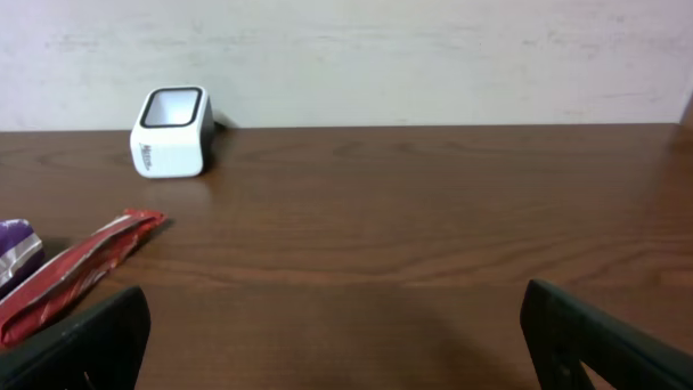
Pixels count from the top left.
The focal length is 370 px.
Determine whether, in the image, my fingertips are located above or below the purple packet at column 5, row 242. Below
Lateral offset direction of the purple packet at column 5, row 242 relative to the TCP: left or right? Left
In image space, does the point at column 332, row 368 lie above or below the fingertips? Below
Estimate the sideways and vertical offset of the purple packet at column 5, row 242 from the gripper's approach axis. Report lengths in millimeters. 275 mm left / 102 mm down
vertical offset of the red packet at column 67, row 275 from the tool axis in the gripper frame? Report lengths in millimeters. 118 mm down
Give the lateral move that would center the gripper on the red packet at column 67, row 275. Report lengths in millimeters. 210 mm left
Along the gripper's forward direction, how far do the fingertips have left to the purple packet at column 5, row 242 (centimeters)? 18.6 cm
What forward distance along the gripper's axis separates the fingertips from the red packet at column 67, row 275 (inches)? 6.4 in
